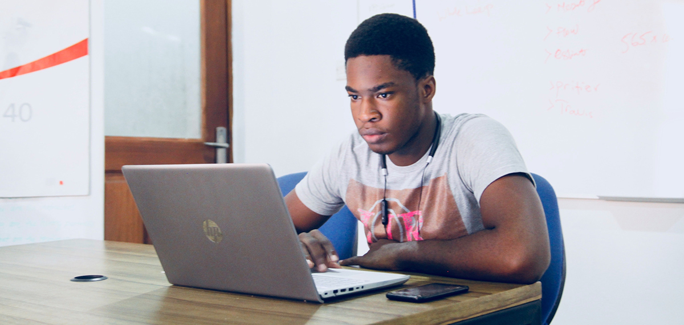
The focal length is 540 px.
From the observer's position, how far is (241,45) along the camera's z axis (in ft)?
9.82

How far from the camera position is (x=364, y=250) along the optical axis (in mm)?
2549

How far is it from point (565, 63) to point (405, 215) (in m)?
1.06

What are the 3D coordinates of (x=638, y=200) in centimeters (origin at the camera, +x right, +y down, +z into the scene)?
(100, 13, 183)

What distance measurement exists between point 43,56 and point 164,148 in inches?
28.4

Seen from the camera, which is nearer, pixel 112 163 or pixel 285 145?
pixel 112 163

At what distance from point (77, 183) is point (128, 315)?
63.9 inches

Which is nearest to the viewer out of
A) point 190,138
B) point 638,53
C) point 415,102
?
point 415,102

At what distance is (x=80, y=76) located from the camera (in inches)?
83.5

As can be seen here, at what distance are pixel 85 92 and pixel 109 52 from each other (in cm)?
34

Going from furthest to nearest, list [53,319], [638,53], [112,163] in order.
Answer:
[112,163] > [638,53] > [53,319]

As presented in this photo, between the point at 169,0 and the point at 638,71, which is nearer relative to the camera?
the point at 638,71

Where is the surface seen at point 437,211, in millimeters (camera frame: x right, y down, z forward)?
(221, 114, 1258)

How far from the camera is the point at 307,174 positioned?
1.54 meters

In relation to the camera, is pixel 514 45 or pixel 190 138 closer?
pixel 514 45

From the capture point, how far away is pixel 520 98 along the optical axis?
207cm

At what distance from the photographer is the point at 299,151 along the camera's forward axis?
115 inches

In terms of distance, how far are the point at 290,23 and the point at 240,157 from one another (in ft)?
2.57

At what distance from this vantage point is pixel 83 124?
2.12 meters

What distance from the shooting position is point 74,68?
2102mm

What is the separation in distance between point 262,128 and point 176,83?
0.53m

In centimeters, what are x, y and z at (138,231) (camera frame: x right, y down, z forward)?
(-91, 31, 243)

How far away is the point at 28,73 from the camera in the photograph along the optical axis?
6.43 ft
